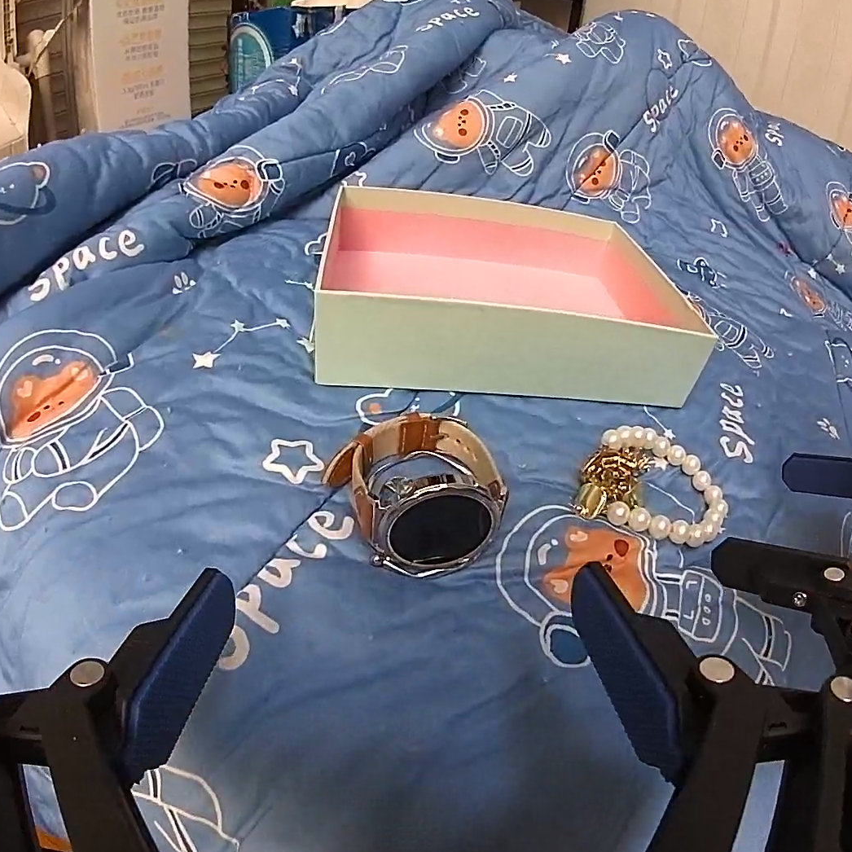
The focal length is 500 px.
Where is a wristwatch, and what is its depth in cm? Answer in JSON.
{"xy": [431, 524], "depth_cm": 15.9}
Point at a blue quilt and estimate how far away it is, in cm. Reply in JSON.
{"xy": [50, 398], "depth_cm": 18.1}
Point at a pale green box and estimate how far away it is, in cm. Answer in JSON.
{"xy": [408, 328], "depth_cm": 20.9}
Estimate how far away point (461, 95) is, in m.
0.412
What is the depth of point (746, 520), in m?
0.194
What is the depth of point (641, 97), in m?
0.368
